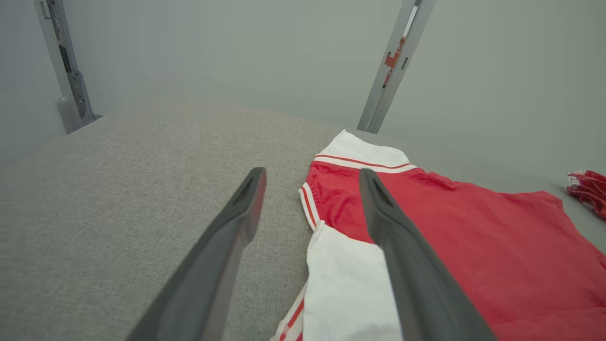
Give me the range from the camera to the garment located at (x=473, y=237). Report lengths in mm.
266 millimetres.
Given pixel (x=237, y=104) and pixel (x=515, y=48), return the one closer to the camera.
Pixel (x=237, y=104), it seems.
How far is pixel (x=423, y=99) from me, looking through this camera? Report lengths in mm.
Looks like 727 millimetres.
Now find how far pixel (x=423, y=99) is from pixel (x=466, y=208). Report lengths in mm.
I get 522 millimetres.
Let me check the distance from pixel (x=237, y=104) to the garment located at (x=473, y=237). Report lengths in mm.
About 430 millimetres.
